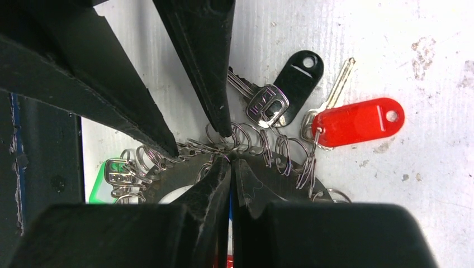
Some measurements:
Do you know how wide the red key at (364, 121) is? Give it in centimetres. 2.1 centimetres
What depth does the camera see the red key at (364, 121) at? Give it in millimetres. 133 millimetres
